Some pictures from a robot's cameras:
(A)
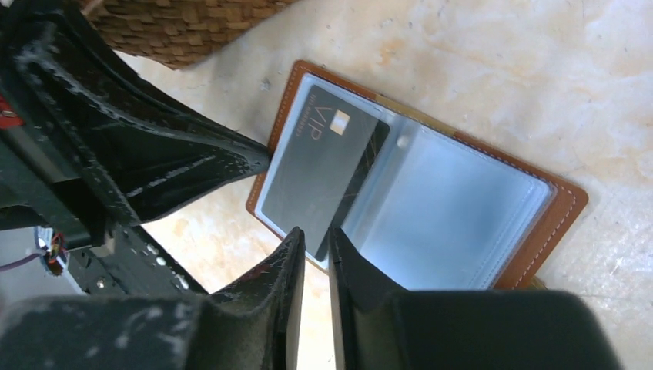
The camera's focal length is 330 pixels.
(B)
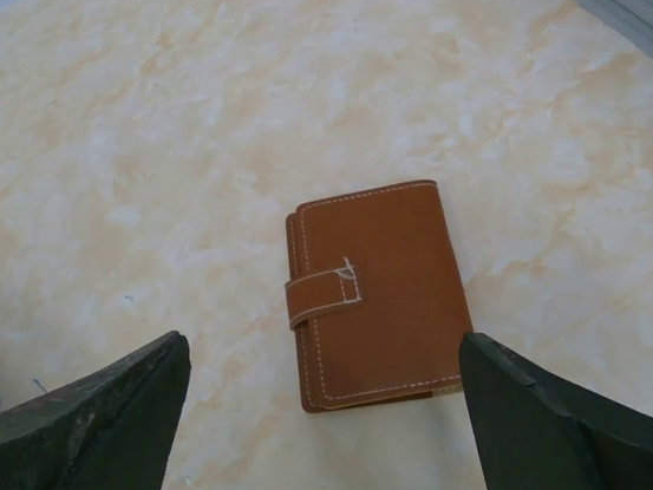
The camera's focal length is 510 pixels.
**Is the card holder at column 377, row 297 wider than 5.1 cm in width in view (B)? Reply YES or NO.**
YES

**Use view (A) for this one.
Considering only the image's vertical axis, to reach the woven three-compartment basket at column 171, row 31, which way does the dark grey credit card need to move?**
up

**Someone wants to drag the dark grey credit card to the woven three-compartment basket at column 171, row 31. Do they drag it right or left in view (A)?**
left

